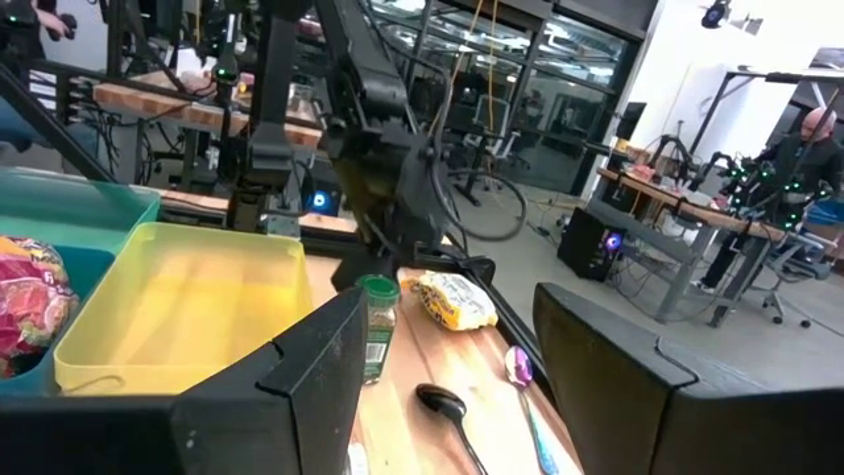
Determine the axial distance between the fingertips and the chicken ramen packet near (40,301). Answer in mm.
175 millimetres.
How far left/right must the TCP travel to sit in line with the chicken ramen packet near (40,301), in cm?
Around 28.6 centimetres left.
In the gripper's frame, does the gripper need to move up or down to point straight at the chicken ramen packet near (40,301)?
The gripper should go down.
